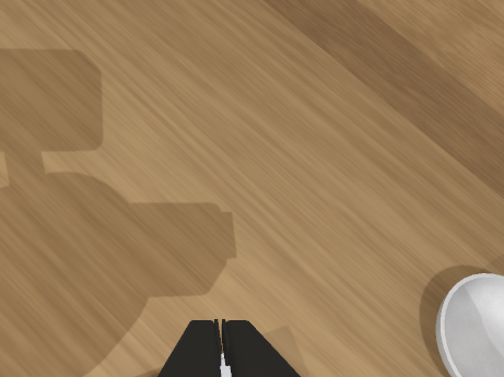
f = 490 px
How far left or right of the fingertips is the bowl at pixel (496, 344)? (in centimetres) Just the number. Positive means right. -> +22.1
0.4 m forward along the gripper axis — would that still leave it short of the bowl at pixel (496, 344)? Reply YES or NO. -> NO.
